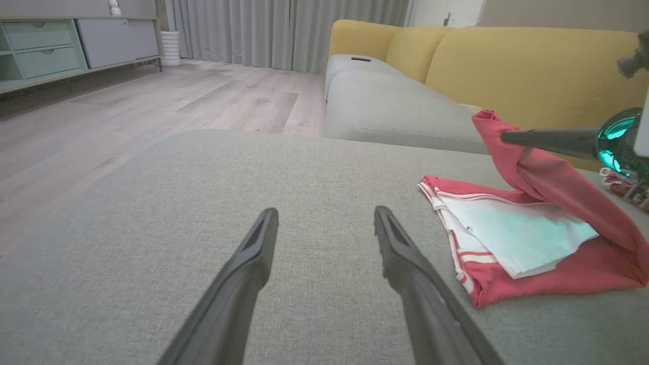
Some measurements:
Checking: how far is the spot at column 292, row 42 from my camera right now?
a. 219.9 centimetres b. 341.7 centimetres
b
Find the distance between the yellow backrest at pixel column 532, row 65 and the camera.
a. 43.7 centimetres b. 76.4 centimetres c. 25.0 centimetres
b
Please report the distance between the lens and the garment at pixel column 547, row 264.
a. 16.0 centimetres b. 22.6 centimetres
b
what's the real distance the spot at column 287, row 183 to the spot at column 318, row 165
a. 7.1 centimetres b. 14.7 centimetres
a
For this image, determine the depth of the spot at column 536, row 232.
a. 13.2 centimetres b. 25.6 centimetres c. 49.7 centimetres d. 96.2 centimetres
b
please estimate depth for the spot at column 287, row 183
a. 14.7 centimetres b. 48.5 centimetres c. 32.5 centimetres d. 21.8 centimetres
c
Estimate the distance between the camera and the spot at column 553, row 259.
a. 12.5 centimetres b. 22.9 centimetres
b
What is the depth value of the spot at column 55, row 300?
a. 18.2 centimetres b. 12.0 centimetres c. 5.2 centimetres d. 7.9 centimetres
a
